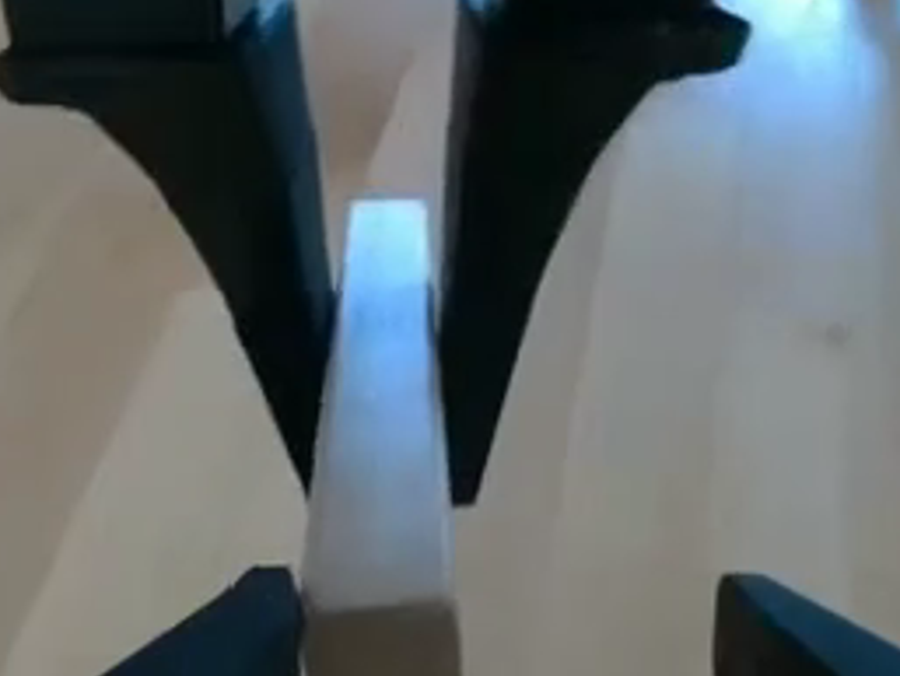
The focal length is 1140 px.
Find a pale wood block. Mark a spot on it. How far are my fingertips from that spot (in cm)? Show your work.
Where the fingertips would meet: pixel (514, 626), depth ≈ 11.0 cm
Pale wood block: pixel (383, 502), depth ≈ 12.8 cm
Ahead = object depth - fingertip depth = 12.8 - 11.0 = 1.8 cm
Right of the fingertips ≈ -1.3 cm
Down from the fingertips ≈ -1.1 cm
Distance = sqrt(ahead^2 + right^2 + down^2) = sqrt(1.8^2 + (-1.3)^2 + (-1.1)^2) = 2.5 cm
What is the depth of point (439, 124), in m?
0.47
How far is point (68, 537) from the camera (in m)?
0.34
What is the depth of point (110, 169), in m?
0.43
